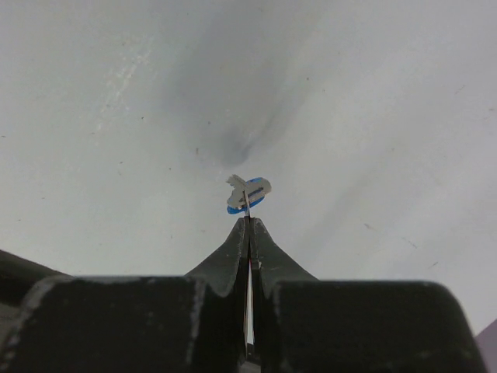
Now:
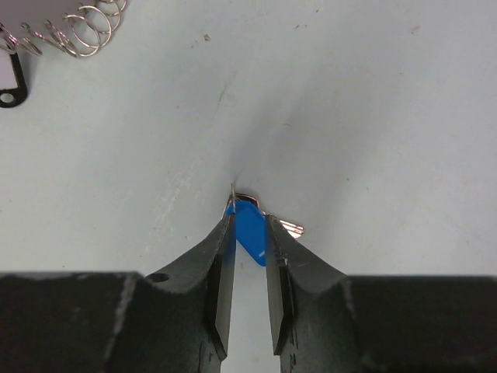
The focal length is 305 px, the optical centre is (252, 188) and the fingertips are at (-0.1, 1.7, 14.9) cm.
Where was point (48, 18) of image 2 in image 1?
out of view
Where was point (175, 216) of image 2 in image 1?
[131, 94]
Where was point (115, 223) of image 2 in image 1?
[62, 95]
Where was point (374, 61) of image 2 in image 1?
out of view
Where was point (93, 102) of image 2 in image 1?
out of view
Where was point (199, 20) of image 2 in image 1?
out of view
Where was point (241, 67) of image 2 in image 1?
out of view
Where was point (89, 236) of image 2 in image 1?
[32, 107]
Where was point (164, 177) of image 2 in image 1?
[118, 49]
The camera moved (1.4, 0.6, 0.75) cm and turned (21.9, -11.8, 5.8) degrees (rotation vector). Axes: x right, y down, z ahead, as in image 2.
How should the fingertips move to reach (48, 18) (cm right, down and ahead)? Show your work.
In image 1: out of view, so can't triangulate
Depth by eye ≈ 17.6 cm
Right of the camera ≈ -11.9 cm
Down from the camera ≈ -10.0 cm
From the fingertips = (right, down, depth) - fingertips = (-11.9, -10.0, 17.6) - (-0.1, 1.7, 14.9) = (-11.8, -11.7, 2.7) cm
Between the fingers? no
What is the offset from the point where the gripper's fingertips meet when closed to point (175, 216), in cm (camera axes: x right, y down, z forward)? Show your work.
In image 1: (131, 94)
Lens distortion: small
Corrected for the turn = (131, 94) rotated by (-21.9, 11.8, -5.8) degrees = (200, 224)
Shift in x = 200 - 175 = 25 px
Pixels from centre = 200 - 252 = -52 px
Depth = (focal length · move right - pixels from centre · move ahead) / shift = (305 · 1.4 - (-52) · 0.75) / 25 = (427 - (-39)) / 25 = 466 / 25 = 18.6 cm
Right of the camera = (x - centre x) · depth / focal length = (175 - 252) · 18.6 / 305 = -4.7 cm
Down from the camera = (y - centre y) · depth / focal length = (216 - 188) · 18.6 / 305 = 1.7 cm
From the fingertips = (right, down, depth) - fingertips = (-4.7, 1.7, 18.6) - (-0.1, 1.7, 14.9) = (-4.6, 0.0, 3.7) cm
Between the fingers? no
